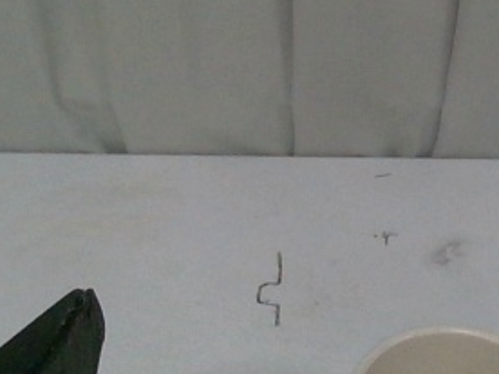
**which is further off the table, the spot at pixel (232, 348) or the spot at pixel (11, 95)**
The spot at pixel (11, 95).

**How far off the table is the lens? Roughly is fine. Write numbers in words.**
Three hundred thirty millimetres.

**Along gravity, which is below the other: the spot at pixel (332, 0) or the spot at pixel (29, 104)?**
The spot at pixel (29, 104).

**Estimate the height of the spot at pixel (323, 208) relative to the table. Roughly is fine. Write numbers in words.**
Zero millimetres.

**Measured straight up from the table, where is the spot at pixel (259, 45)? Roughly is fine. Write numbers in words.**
One hundred seventeen millimetres.

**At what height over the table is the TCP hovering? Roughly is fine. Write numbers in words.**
Two hundred sixty millimetres.

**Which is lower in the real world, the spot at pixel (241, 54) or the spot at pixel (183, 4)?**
The spot at pixel (241, 54).

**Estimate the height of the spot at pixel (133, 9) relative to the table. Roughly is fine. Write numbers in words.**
One hundred forty-eight millimetres.

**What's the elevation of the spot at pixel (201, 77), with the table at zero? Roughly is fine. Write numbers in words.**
Ninety millimetres.

